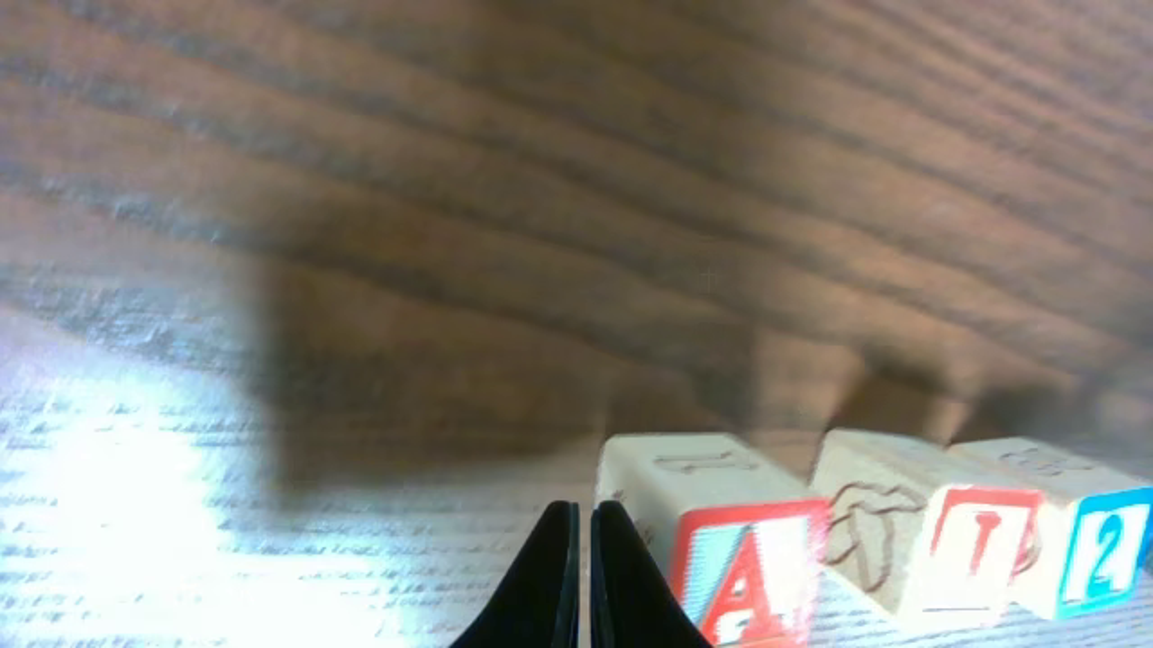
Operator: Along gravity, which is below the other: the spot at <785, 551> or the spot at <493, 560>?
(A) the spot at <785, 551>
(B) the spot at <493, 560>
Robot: (B) the spot at <493, 560>
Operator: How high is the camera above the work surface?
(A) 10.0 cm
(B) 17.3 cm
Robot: (A) 10.0 cm
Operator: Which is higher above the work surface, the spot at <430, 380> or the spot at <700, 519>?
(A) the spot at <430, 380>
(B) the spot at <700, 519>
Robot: (B) the spot at <700, 519>
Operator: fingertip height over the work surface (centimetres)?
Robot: 1.8 cm.
